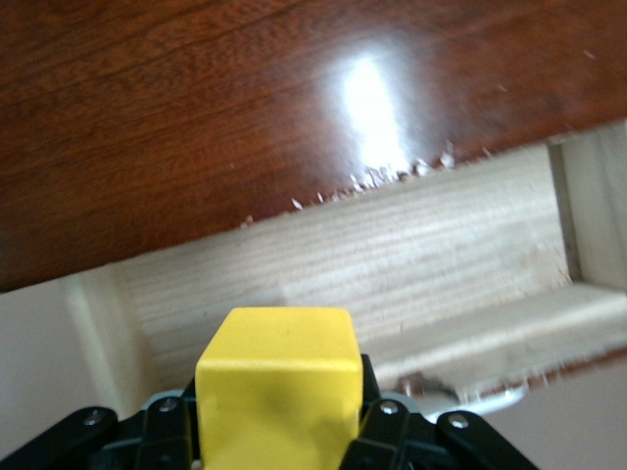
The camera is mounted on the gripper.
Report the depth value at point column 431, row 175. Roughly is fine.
26 centimeters
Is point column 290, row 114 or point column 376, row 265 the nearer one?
point column 290, row 114
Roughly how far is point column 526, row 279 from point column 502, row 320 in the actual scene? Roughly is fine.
4 centimeters
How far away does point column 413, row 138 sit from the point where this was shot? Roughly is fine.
16 centimeters
